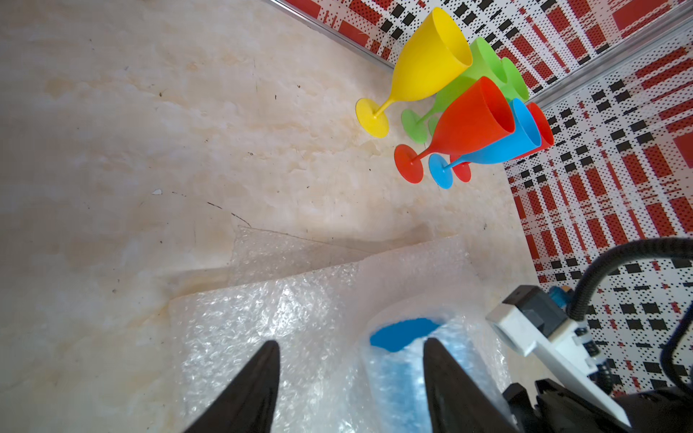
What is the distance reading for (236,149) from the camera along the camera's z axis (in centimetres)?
28.2

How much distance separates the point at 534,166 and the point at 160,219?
0.892 m

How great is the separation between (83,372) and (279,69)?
363 millimetres

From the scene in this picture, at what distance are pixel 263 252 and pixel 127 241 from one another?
0.369ft

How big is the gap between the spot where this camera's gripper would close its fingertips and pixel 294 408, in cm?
18.5

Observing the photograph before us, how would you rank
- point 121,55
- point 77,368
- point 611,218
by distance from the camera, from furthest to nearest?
point 611,218 > point 121,55 > point 77,368

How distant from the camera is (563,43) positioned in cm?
56.6

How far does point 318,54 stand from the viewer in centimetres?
41.1

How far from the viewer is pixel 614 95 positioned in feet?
1.941

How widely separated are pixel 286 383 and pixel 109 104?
0.969 feet

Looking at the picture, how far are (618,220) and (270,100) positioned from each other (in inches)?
31.09

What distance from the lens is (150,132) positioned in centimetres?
23.8

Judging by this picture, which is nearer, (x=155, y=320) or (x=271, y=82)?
(x=155, y=320)

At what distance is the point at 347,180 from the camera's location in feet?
1.188

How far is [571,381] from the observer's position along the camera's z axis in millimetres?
182

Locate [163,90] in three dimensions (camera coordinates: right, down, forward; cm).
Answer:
(-19.7, -12.3, 25.6)

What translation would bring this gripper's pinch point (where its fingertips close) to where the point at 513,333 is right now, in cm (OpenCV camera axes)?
(12.6, 3.6, 9.3)

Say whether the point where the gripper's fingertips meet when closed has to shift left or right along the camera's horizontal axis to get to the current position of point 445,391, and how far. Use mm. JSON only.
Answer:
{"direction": "right", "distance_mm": 29}

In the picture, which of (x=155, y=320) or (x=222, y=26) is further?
(x=222, y=26)

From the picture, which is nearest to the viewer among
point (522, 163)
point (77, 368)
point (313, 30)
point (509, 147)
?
point (77, 368)

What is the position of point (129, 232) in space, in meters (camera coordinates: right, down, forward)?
(-0.188, 0.015, 0.207)

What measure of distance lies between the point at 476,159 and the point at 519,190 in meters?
0.434

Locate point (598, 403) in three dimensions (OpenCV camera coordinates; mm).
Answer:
(182, 130, 178)

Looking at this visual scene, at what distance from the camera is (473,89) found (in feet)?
1.059

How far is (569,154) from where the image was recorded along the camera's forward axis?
65.6 cm

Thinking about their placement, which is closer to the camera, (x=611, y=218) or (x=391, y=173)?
(x=391, y=173)

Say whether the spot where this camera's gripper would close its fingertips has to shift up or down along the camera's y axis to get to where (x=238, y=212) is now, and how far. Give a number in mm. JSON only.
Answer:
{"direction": "up", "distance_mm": 52}
